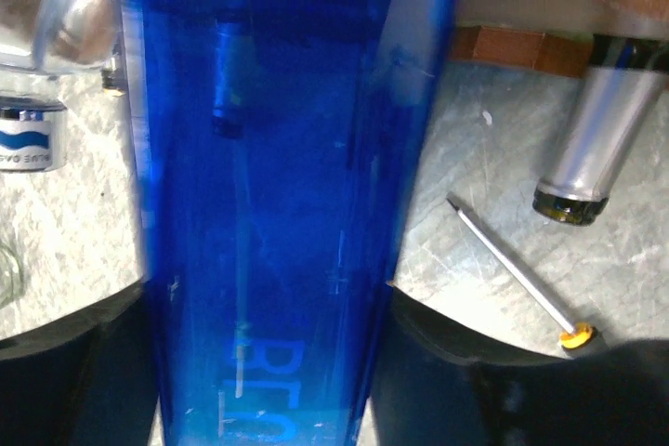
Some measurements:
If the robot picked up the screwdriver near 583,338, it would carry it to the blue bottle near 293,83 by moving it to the left in the frame.
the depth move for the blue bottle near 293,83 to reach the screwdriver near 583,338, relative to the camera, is farther
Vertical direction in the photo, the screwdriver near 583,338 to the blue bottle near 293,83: up.
